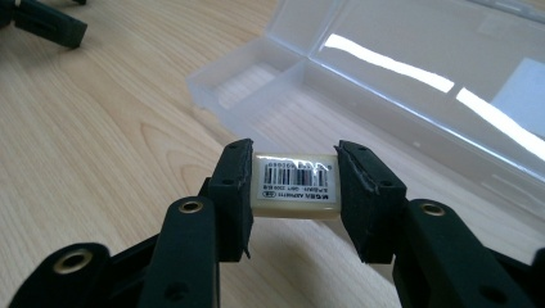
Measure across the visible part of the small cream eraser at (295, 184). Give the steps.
Physical size ~ 2.1 cm
Opposite edges: (295, 217), (296, 155)
Size in the image = sqrt((296 - 295)**2 + (217 - 155)**2) = 62 px
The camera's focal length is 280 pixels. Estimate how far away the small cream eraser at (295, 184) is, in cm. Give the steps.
Depth = focal length * physical size / size in the image = 280 * 2.1 / 62 = 9.5 cm
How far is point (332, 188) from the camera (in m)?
0.09
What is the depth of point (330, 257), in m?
0.13
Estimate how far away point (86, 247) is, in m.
0.06
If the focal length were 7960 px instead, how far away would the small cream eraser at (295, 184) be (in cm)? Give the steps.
Depth = focal length * physical size / size in the image = 7960 * 2.1 / 62 = 269.6 cm
